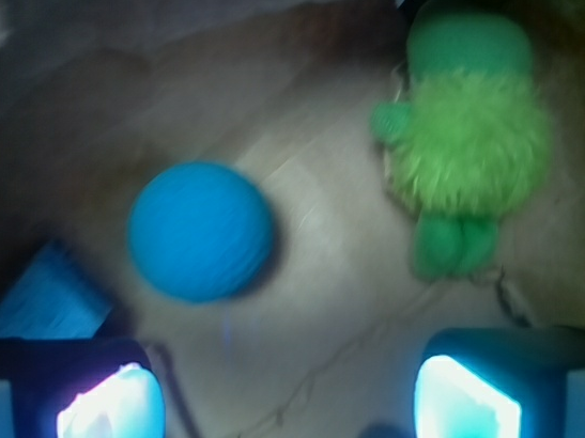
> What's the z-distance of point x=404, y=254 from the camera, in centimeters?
11.8 centimeters
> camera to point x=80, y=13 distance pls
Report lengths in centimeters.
6.7 centimeters
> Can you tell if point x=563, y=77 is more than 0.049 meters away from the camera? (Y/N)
Y
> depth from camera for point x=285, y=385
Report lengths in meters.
0.113 meters
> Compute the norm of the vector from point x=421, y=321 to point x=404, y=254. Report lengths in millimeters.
22 millimeters
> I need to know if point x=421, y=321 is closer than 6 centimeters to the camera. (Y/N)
N
